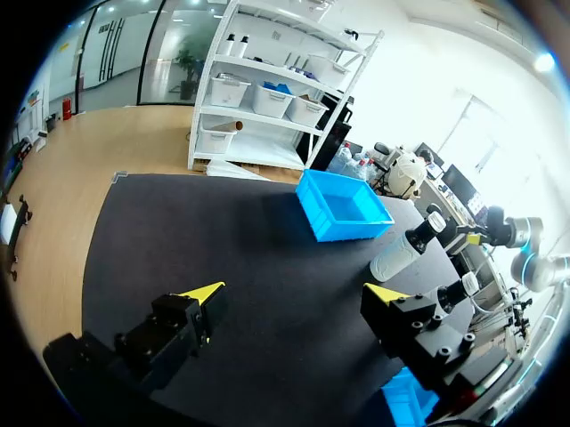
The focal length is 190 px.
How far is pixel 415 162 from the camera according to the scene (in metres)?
1.75

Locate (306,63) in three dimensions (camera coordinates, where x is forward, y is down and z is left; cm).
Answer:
(127.1, -138.9, -12.1)

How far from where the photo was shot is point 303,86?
1524 mm

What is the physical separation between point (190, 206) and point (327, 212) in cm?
26.9

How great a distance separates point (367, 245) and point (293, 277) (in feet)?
0.80

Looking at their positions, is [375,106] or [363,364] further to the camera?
[375,106]

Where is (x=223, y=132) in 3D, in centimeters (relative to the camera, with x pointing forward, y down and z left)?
(125.6, -65.0, 53.6)

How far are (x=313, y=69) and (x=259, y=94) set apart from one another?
52.9 cm

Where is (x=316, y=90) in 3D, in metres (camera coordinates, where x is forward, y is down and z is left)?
(1.585, -1.294, -0.236)

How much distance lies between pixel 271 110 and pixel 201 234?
1289mm

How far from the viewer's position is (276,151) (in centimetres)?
181.7

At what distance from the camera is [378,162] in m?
2.17

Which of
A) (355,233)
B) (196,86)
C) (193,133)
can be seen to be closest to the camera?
(355,233)

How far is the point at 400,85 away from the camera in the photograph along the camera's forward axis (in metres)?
1.66

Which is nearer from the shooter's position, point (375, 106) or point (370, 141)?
point (375, 106)

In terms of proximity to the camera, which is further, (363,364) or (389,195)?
(389,195)

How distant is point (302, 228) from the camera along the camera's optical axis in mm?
409

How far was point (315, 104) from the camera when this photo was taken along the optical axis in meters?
1.30

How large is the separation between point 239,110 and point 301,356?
146.4cm

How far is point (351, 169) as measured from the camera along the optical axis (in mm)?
1887

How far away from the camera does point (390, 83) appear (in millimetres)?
1630

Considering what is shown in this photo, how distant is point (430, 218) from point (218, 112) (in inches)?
55.39

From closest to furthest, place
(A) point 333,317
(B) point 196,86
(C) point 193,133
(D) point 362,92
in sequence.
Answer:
(A) point 333,317, (C) point 193,133, (D) point 362,92, (B) point 196,86
